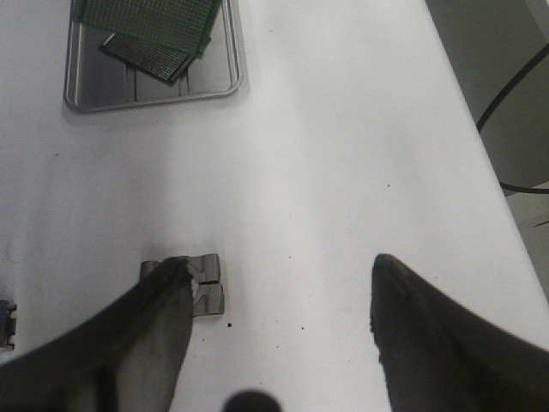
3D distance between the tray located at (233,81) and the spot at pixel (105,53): 0.118 meters
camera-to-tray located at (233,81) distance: 0.360 meters
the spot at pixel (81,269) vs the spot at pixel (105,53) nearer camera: The spot at pixel (81,269)
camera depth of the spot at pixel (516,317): 0.278 meters
